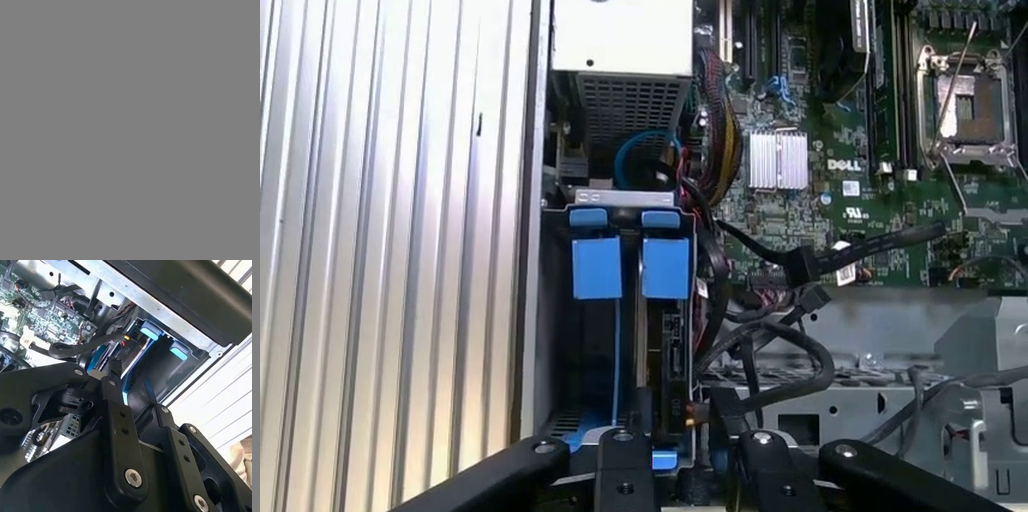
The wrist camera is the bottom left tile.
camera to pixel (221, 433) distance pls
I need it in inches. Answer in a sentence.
Looking through the camera, pixel (221, 433) is about 17.9 in away.

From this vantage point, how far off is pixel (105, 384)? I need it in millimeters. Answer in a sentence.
From the lens, pixel (105, 384) is about 113 mm away.

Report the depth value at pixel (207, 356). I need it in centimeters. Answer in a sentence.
Relative to the camera, pixel (207, 356) sits at a depth of 17.6 cm.

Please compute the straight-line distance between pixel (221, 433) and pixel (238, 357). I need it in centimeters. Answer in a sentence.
The vector from pixel (221, 433) to pixel (238, 357) has a length of 18.8 cm.

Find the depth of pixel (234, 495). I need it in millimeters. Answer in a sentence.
Pixel (234, 495) appears at a camera distance of 83 mm.

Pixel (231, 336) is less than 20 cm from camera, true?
Yes.

